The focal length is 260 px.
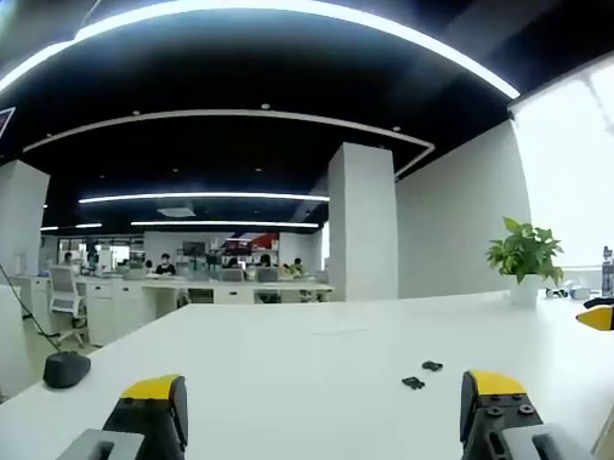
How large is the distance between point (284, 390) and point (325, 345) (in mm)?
203

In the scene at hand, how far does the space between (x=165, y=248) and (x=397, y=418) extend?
600.5cm

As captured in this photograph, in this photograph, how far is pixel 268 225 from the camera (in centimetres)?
549.6

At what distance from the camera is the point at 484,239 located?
2372mm

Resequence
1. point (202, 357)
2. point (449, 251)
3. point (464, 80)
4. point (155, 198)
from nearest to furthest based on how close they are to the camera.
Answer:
point (202, 357) < point (464, 80) < point (449, 251) < point (155, 198)

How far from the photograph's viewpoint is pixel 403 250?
4.057 meters

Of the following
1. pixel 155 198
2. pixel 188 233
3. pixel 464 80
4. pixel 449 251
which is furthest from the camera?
pixel 188 233

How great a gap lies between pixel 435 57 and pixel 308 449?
2.640 metres

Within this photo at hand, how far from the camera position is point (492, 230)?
227.6 cm

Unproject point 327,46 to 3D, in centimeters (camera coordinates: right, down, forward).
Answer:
(15.9, -165.4, 187.4)

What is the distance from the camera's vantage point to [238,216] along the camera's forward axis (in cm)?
550.9

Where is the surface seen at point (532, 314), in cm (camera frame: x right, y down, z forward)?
(69.8, 23.7, 53.4)

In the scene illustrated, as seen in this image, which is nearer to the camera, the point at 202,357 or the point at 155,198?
the point at 202,357

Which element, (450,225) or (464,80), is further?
(450,225)

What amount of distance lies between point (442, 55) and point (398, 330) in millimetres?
1987

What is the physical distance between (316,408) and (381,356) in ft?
0.659

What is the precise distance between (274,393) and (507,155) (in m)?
3.011

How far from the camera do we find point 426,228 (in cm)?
348.0

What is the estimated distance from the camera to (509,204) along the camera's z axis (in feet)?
6.765

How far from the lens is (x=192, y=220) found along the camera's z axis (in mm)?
5313

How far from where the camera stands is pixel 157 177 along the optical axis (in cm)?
423.1

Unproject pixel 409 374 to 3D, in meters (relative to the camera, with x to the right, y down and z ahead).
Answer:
(0.143, 0.198, 0.297)

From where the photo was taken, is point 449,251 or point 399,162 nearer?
point 449,251
